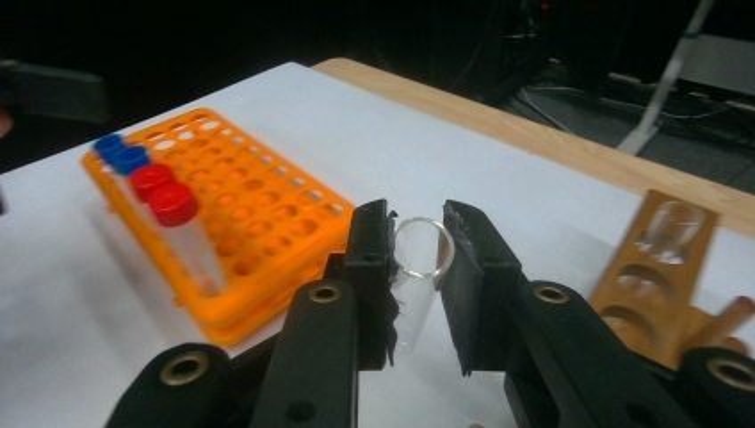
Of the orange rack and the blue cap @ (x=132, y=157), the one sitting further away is the orange rack.
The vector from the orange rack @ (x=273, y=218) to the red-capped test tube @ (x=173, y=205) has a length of 3.9in.
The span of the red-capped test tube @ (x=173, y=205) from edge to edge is 0.7in.
